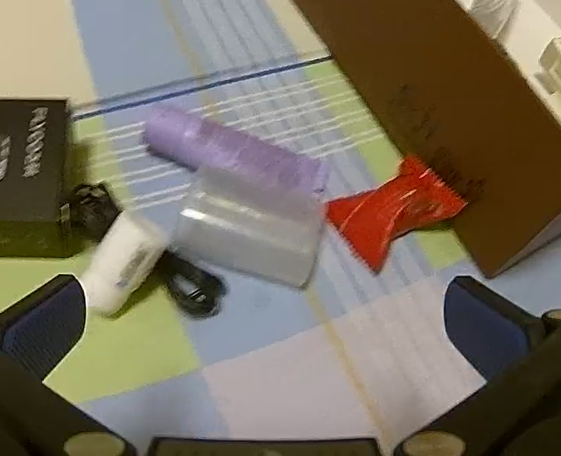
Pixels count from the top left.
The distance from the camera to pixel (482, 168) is 30 cm.
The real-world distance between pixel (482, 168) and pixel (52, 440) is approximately 27 cm.
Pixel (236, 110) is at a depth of 36 cm.
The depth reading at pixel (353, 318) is 31 cm.
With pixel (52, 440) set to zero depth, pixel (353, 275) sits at 25 cm.
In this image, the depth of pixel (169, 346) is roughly 28 cm.
